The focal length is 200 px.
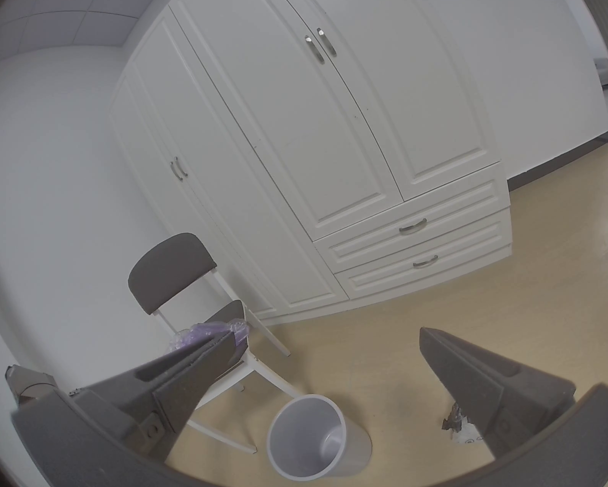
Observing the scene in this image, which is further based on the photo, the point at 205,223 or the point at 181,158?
the point at 205,223

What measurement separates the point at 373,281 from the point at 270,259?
493mm

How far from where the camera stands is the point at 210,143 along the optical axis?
73.3 centimetres

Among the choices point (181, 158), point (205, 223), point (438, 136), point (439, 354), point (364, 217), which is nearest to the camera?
point (439, 354)

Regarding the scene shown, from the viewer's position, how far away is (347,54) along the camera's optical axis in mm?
453

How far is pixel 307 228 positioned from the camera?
81.1 cm

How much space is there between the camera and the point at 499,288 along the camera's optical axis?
55.3 cm

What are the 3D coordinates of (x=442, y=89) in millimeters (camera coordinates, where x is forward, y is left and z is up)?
(419, -417, 476)

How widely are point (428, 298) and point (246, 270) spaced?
2.967ft

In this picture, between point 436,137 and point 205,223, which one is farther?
point 205,223

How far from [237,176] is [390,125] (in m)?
0.609

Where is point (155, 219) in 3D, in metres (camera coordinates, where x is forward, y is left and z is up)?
(1.199, 1.025, 0.155)

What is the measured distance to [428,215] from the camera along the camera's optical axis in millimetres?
632

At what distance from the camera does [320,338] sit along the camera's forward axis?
0.958 metres

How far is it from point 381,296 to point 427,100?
83.1 cm

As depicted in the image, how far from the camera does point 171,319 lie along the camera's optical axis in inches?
43.49

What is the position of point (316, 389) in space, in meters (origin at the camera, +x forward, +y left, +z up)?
(0.712, -0.039, -0.601)

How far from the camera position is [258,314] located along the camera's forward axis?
1.233 m

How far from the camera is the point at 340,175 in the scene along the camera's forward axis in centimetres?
66.6

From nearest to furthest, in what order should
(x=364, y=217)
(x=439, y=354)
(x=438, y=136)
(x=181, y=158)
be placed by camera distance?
(x=439, y=354) → (x=438, y=136) → (x=364, y=217) → (x=181, y=158)

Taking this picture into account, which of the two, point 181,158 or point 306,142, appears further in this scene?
point 181,158

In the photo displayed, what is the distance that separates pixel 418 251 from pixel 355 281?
0.313 metres

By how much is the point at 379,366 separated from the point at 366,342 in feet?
0.467
